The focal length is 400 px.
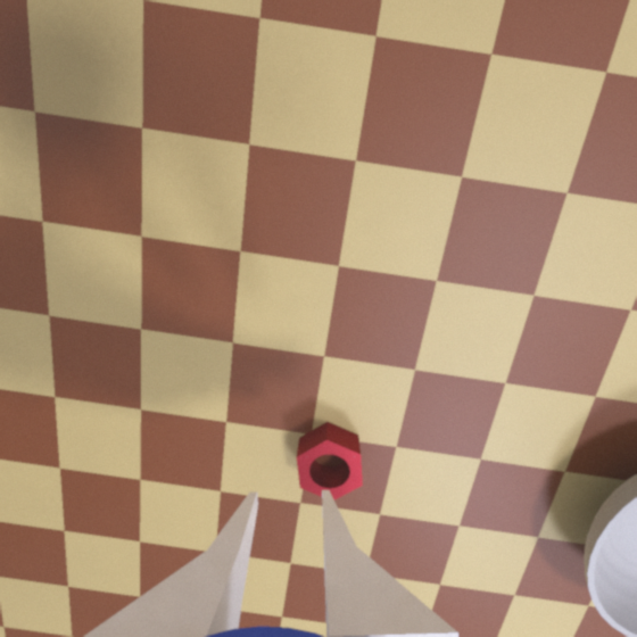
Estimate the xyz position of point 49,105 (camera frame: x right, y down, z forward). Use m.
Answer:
(-0.114, -0.090, 0.170)

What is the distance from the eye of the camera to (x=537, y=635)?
0.255 meters

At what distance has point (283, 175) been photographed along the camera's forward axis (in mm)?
175

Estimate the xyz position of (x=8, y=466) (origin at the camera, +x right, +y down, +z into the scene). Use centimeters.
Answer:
(-17.7, 8.5, 22.9)

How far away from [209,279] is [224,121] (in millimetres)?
69

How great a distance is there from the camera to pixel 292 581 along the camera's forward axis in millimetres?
248

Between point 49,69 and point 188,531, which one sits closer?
point 49,69

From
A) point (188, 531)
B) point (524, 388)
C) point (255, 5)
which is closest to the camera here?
point (255, 5)

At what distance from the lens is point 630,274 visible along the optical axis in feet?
0.599

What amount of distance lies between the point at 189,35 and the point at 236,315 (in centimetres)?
11.7

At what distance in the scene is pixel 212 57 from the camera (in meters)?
0.162

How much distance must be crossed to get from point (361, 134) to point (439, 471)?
0.575ft

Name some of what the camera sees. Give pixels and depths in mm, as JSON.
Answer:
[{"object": "nut", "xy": [324, 474], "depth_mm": 214}]

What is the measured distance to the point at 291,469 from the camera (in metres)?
0.222

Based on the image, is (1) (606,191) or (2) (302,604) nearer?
(1) (606,191)

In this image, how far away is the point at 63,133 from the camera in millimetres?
173

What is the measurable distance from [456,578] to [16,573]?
10.86 inches

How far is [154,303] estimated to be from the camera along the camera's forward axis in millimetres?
195
